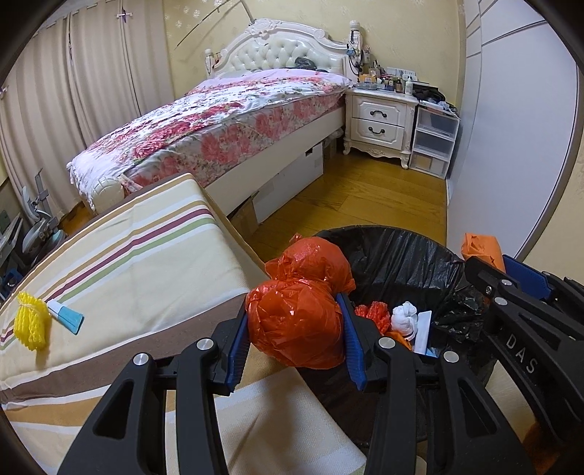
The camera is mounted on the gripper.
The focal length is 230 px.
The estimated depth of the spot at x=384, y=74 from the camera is one thousand three hundred twenty-nine millimetres.
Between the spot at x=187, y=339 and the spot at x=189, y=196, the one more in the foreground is the spot at x=187, y=339.
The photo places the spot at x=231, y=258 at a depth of one hundred eighty-one millimetres.
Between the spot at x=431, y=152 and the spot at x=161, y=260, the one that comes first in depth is the spot at x=161, y=260.
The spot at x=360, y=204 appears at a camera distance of one thousand two hundred thirty-three millimetres.
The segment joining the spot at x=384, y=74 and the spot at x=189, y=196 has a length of one thousand nine hundred twenty-one millimetres.
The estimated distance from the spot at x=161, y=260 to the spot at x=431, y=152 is one thousand seven hundred sixty-eight millimetres.
